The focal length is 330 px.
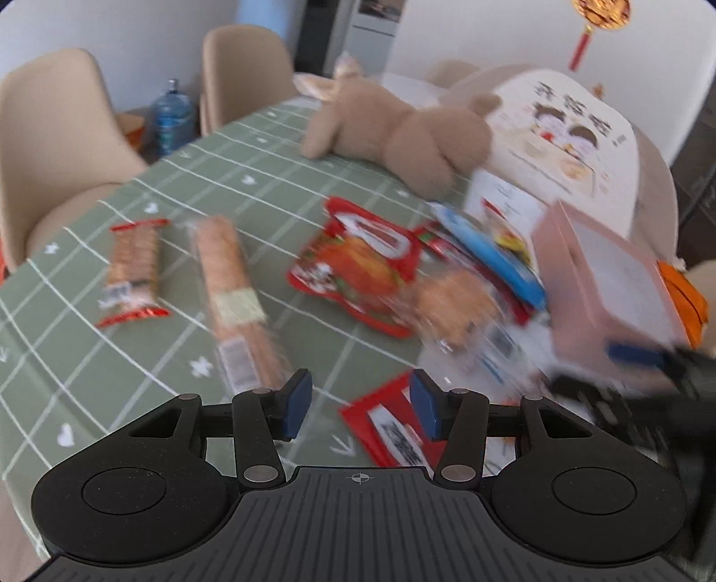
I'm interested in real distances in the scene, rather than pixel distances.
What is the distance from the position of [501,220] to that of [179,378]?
0.346m

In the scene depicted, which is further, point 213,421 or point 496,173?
point 496,173

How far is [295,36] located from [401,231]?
3.181 metres

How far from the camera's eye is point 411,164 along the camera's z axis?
36.1 cm

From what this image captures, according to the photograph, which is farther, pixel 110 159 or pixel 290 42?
pixel 290 42

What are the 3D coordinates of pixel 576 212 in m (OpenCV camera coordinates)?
(0.291, -0.111, 0.368)

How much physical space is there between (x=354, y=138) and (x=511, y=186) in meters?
0.259

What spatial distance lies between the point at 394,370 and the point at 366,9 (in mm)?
4233

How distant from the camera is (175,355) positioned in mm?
191

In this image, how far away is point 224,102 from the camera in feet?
2.271

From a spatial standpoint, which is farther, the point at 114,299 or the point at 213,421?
the point at 114,299

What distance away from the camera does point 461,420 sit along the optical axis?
0.271ft

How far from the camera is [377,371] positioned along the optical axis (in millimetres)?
222

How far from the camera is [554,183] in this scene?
0.432 metres

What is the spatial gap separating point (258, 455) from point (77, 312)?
0.223m

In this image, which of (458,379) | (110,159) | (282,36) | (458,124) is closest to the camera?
(458,379)

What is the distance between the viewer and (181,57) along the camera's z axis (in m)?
1.419

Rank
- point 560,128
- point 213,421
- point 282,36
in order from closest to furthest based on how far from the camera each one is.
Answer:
1. point 213,421
2. point 560,128
3. point 282,36

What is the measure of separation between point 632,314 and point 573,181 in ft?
0.719

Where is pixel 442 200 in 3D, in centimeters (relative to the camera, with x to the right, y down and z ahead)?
(10.5, -11.9, 39.6)

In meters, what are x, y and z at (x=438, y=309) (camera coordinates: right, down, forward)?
(0.055, 0.009, 0.225)

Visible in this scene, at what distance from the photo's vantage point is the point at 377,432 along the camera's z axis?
18.6 cm

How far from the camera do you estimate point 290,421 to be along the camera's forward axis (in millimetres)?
100
